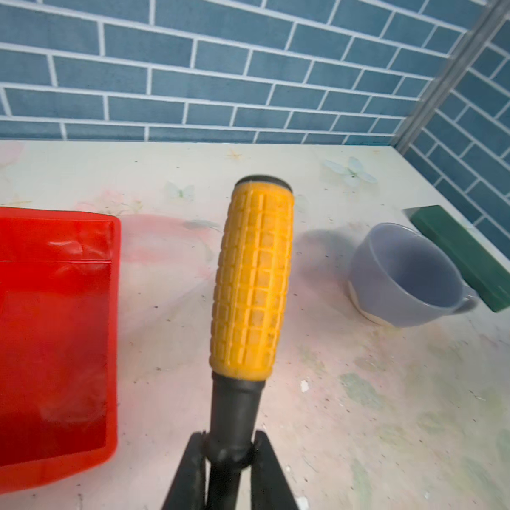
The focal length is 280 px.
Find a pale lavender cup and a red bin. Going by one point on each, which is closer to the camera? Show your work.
Pale lavender cup: at (407, 279), depth ≈ 37.4 cm
Red bin: at (109, 336), depth ≈ 21.9 cm
Depths: 21.9 < 37.4
Closer to the camera: red bin
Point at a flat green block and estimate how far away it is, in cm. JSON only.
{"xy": [469, 260], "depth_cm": 47.2}
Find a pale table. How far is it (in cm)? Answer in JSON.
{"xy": [381, 420], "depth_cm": 29.5}
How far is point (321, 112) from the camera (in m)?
0.59
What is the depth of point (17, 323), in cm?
25.3
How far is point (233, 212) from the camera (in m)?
0.09
